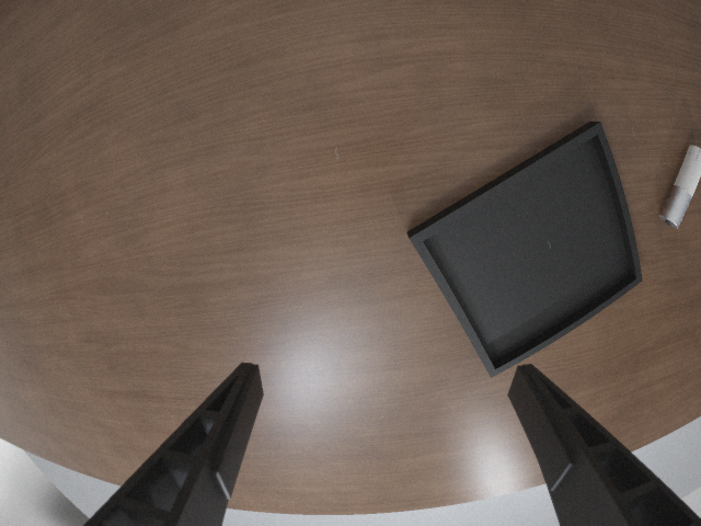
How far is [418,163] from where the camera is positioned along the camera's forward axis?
0.186 meters

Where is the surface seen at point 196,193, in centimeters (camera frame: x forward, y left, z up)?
(19.8, 9.7, 4.4)

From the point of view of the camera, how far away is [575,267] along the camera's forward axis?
201mm

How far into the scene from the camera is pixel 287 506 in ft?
1.099

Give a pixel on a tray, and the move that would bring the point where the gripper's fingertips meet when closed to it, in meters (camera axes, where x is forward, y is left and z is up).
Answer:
(535, 249), offset (0.113, -0.108, 0.041)

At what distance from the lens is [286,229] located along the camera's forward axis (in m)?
0.204

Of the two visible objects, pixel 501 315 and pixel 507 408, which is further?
pixel 507 408

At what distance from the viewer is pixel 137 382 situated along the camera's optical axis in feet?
0.877

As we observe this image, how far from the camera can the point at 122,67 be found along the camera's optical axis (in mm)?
165

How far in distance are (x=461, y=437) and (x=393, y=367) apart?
11.1cm

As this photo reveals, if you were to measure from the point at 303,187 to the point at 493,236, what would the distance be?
118mm

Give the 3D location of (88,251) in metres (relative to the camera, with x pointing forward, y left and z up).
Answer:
(0.217, 0.210, 0.009)

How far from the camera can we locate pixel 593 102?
0.530 ft

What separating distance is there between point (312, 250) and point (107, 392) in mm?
284

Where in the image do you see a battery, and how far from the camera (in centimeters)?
[682, 187], 16.1 centimeters

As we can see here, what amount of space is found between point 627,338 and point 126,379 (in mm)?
464

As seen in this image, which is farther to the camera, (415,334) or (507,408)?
(507,408)

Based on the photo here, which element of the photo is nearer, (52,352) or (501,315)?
(501,315)

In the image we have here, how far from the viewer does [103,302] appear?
23.5 centimetres
